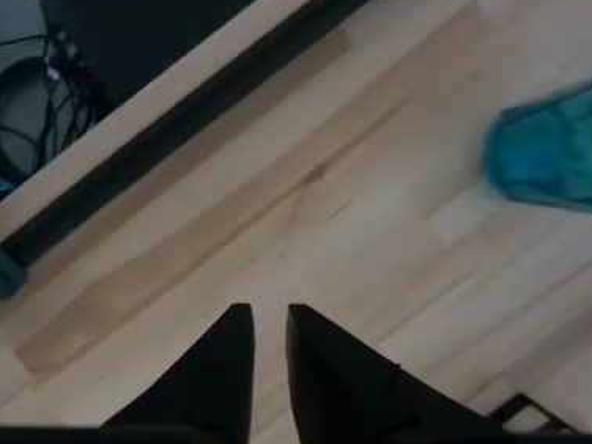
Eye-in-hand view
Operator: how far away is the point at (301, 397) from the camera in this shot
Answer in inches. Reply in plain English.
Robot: Along the camera's viewing axis, the point at (301, 397) is 3.8in out.
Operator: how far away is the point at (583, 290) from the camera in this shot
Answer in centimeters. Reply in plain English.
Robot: The distance between the lens and the point at (583, 290) is 36.3cm.
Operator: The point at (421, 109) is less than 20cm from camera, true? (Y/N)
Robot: N
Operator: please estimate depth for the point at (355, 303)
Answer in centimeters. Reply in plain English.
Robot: The z-distance from the camera to the point at (355, 303) is 34.0cm.
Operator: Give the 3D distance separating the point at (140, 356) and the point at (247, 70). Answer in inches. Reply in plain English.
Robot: Measured point to point, the point at (140, 356) and the point at (247, 70) are 7.6in apart.
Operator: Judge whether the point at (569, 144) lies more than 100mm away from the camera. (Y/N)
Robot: Y
